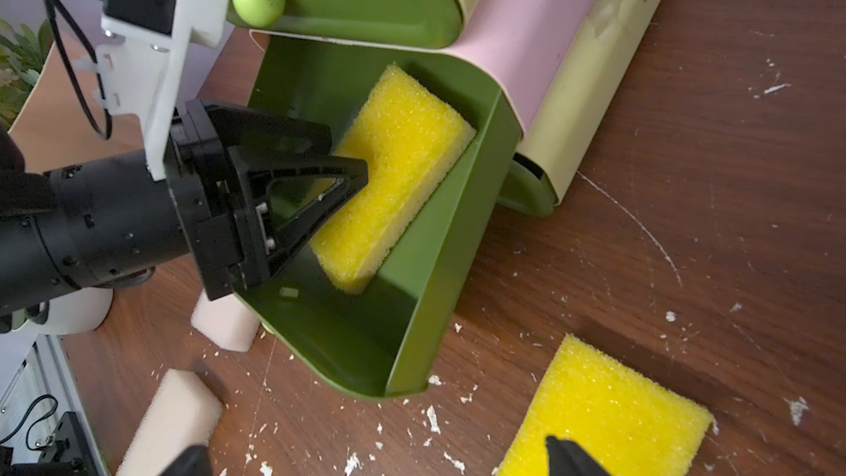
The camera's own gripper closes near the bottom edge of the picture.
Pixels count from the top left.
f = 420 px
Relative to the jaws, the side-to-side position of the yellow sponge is 21 mm right.
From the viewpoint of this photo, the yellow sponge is 248 mm away.
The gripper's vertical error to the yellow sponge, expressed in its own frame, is 12 mm up.
